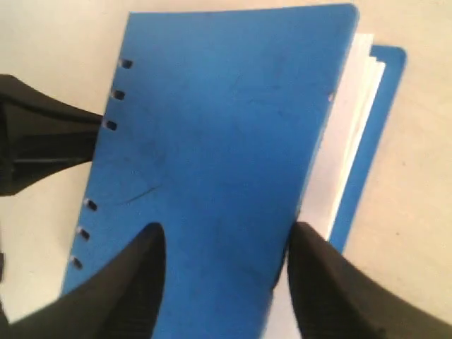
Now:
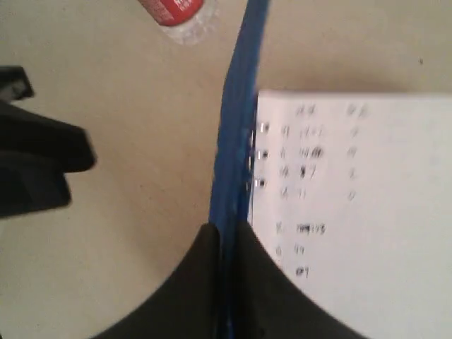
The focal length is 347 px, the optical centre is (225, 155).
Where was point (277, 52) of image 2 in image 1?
out of view
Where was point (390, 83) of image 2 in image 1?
out of view
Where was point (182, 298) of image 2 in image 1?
on the gripper
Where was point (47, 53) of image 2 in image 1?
out of view
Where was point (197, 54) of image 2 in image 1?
out of view
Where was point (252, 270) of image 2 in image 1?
on the gripper
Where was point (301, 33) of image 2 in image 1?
out of view
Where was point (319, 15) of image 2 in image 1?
out of view
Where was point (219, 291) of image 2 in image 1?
on the gripper
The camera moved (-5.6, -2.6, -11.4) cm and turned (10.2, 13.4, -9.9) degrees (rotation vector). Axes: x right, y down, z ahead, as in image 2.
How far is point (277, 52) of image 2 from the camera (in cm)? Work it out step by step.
Same point in image 1: out of view, so can't triangulate
Estimated depth: about 34.4 cm
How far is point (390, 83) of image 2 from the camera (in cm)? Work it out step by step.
Same point in image 1: out of view, so can't triangulate
Estimated depth: about 28.9 cm
